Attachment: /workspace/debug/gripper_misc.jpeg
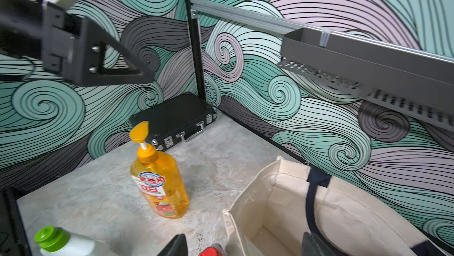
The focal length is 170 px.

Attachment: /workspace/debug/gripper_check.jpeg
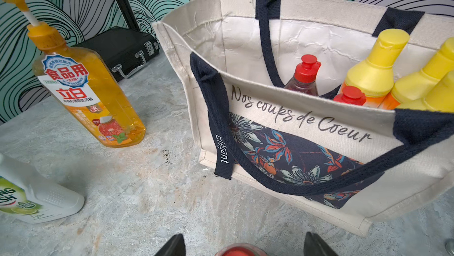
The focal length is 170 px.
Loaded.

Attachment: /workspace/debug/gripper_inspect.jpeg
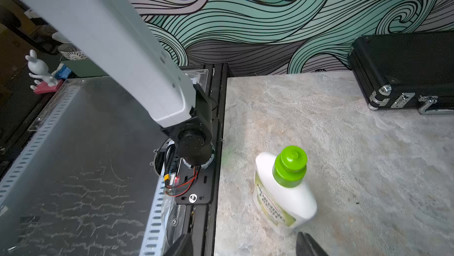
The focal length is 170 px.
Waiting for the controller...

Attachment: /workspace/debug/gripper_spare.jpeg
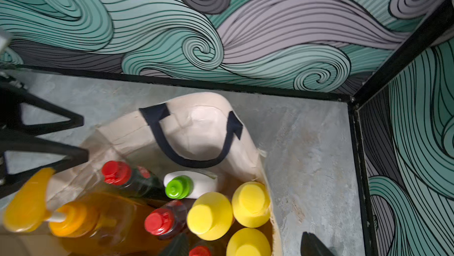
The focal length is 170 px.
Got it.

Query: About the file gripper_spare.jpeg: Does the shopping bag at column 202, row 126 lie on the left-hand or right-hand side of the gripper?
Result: left
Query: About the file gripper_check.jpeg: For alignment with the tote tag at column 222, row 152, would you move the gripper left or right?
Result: left
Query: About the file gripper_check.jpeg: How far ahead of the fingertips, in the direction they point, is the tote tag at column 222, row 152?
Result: approximately 0.212 m
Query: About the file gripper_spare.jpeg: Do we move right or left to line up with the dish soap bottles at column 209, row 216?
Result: left
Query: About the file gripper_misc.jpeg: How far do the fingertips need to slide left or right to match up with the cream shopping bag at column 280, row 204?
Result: right 0.084 m
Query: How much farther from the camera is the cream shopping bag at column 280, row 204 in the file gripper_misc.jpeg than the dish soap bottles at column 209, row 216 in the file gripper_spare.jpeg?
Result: 0.199 m
